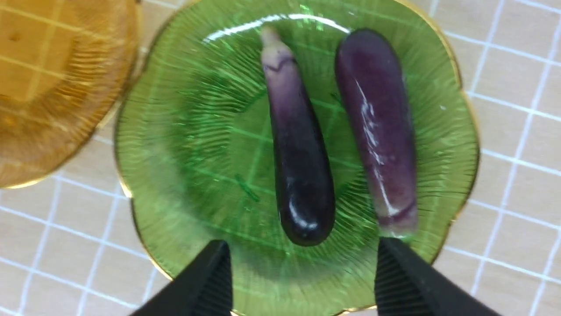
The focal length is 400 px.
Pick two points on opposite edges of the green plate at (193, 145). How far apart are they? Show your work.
Real span ≈ 25.3 cm
Opposite edges: (117, 158), (478, 158)
Apparent span = 478 - 117 = 361 px
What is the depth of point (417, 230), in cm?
28.8
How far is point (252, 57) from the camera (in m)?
0.310
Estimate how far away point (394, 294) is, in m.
0.100
